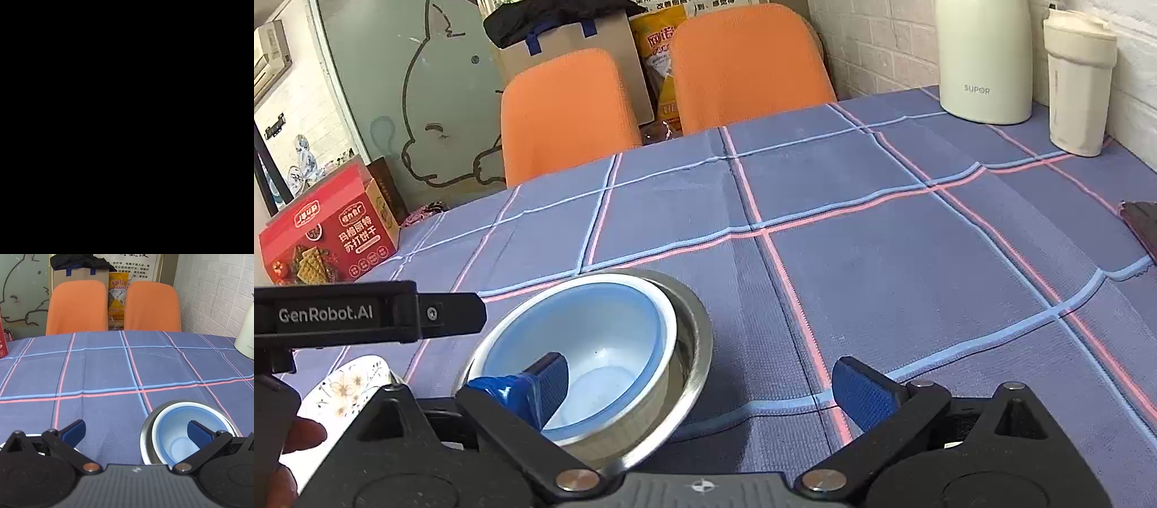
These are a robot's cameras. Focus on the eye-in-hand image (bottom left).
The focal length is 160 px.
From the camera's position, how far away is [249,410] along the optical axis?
257 mm

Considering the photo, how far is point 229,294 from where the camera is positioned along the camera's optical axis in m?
0.606

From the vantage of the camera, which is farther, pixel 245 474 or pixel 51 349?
pixel 51 349

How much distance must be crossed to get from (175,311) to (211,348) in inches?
21.84

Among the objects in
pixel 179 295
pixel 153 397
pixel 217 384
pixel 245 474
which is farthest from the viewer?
pixel 179 295

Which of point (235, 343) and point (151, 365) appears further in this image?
point (235, 343)

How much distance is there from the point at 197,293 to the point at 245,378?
806 millimetres

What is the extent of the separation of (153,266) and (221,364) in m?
1.153

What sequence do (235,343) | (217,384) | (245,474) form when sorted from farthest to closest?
1. (235,343)
2. (217,384)
3. (245,474)

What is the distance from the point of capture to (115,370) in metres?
0.335

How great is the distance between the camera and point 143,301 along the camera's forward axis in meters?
0.847

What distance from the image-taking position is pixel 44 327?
129.2cm

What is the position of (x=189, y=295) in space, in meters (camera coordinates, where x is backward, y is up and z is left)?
(-0.964, 0.638, -0.452)

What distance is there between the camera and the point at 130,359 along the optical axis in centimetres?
37.0

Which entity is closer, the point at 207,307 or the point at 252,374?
the point at 252,374

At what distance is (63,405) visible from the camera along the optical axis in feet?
0.822

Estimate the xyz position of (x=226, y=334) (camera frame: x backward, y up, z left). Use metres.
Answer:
(-0.692, 0.253, -0.529)

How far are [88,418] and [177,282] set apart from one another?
135.1 cm

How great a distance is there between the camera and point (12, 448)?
0.069 metres

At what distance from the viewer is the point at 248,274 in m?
0.435

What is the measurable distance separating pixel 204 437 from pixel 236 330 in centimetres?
76.7

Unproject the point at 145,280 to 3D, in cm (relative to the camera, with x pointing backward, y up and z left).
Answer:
(-114.8, 87.3, -14.5)

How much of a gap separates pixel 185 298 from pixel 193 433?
3.966 feet
